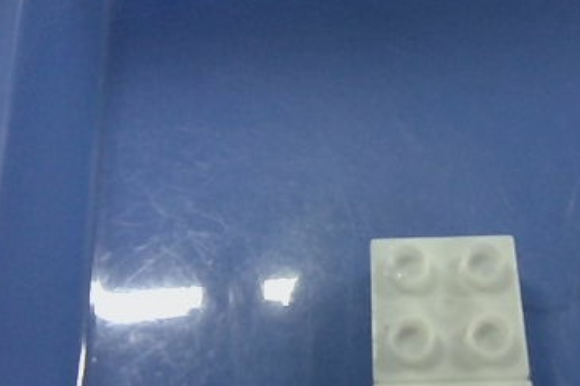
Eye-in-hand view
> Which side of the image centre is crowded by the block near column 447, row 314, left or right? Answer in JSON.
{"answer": "right"}
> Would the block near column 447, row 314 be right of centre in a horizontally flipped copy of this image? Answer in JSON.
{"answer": "no"}
